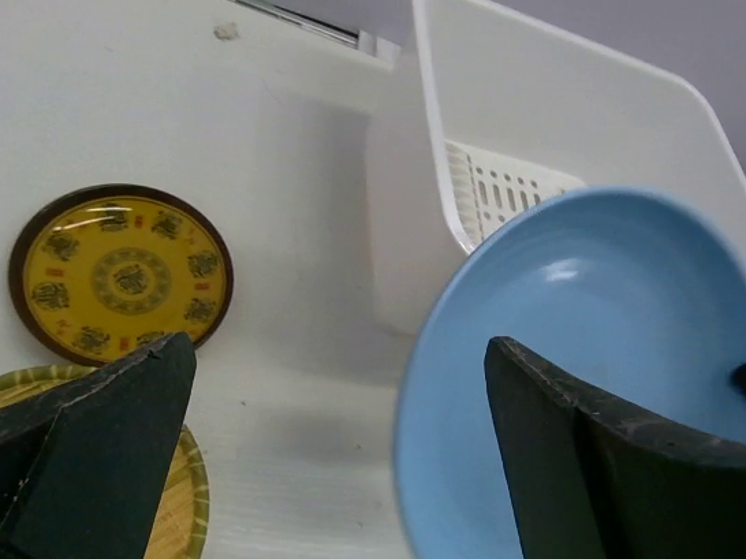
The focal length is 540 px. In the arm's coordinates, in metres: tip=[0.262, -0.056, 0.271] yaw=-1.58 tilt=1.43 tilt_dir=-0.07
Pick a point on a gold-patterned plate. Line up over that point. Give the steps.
Gold-patterned plate: pixel (122, 274)
Spot straight below the gripper: (196, 487)
Offset right in the image ~ -0.074 m
Offset up in the image ~ 0.147 m
Image right, in the arm's axes = (cos(yaw), sin(yaw)) = (cos(-1.58), sin(-1.58)) = (-0.009, -1.000)
Image up, in the arm's axes = (-sin(yaw), cos(yaw)) = (1.000, -0.009)
Move = offset right * image right + offset up * image up = -0.074 * (-0.009, -1.000) + 0.147 * (1.000, -0.009) = (0.148, 0.073) m
New position = tip + move = (0.262, -0.056) + (0.148, 0.073) = (0.410, 0.017) m
Length of the move = sqrt(0.148**2 + 0.073**2) = 0.165 m
Lined up already (within 0.02 m)? 0.165 >= 0.02, so no
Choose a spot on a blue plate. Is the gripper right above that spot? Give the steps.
Blue plate: pixel (584, 364)
Spot straight below the gripper: (196, 487)
Offset right in the image ~ 0.141 m
Offset up in the image ~ 0.034 m
Image right, in the arm's axes = (cos(yaw), sin(yaw)) = (cos(-1.58), sin(-1.58)) = (-0.009, -1.000)
Image up, in the arm's axes = (-sin(yaw), cos(yaw)) = (1.000, -0.009)
Move = offset right * image right + offset up * image up = 0.141 * (-0.009, -1.000) + 0.034 * (1.000, -0.009) = (0.033, -0.141) m
New position = tip + move = (0.262, -0.056) + (0.033, -0.141) = (0.295, -0.197) m
Length of the move = sqrt(0.033**2 + (-0.141)**2) = 0.145 m
Lined up (within 0.02 m)? 0.145 >= 0.02, so no
